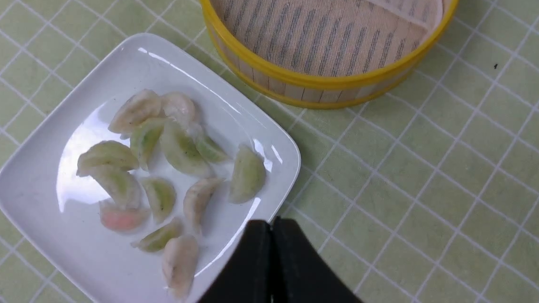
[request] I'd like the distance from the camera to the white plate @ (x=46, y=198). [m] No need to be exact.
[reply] 0.43 metres
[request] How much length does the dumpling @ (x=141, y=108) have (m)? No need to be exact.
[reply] 0.06 metres
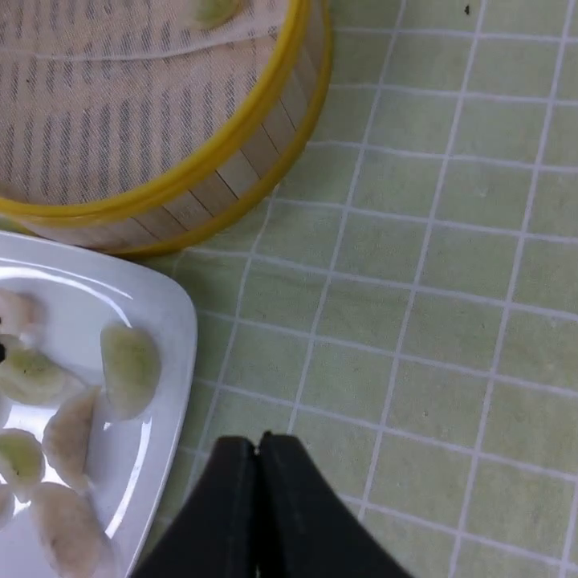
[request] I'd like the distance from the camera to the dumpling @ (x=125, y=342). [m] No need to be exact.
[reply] 0.43 metres
